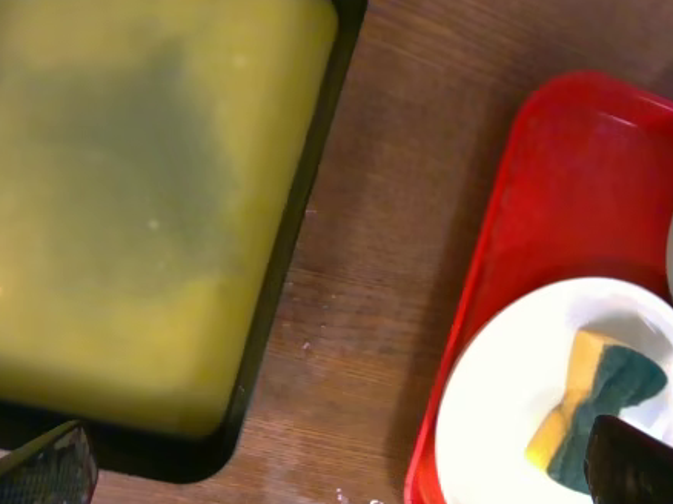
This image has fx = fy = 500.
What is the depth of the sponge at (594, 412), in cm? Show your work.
True size ≈ 9.0 cm
Edges: (559, 483), (627, 348)
Size in the image = √((627 - 559)² + (483 - 348)²) = 151 px
Depth = focal length · true size / size in the image = 500 · 9.0 / 151 = 29.8 cm
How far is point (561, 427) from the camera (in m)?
0.31
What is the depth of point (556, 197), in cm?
30.7
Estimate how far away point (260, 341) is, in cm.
26.9
